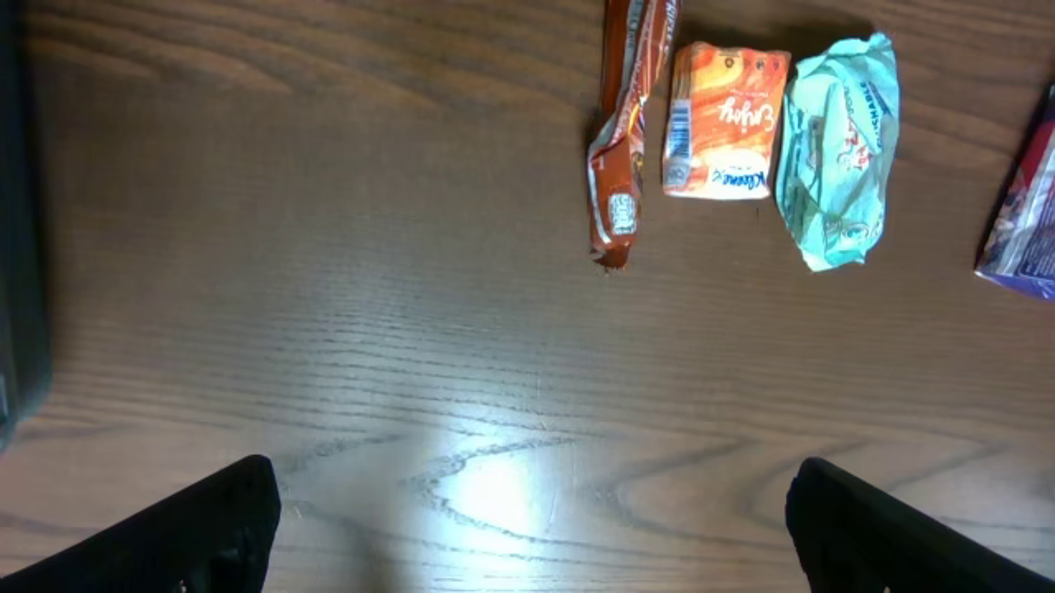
In the real world, how wide is the packet located at (x=727, y=89), in m? Round it. Tell me briefly.
Answer:
Measured across, the packet located at (x=727, y=89) comes to 0.05 metres.
Not the pixel distance, the real one: how far is the packet located at (x=727, y=89) from the long orange-brown snack wrapper located at (x=638, y=33), in m? Round it. Use a full sentence.
Answer:
The segment joining the packet located at (x=727, y=89) and the long orange-brown snack wrapper located at (x=638, y=33) has a length of 0.05 metres.
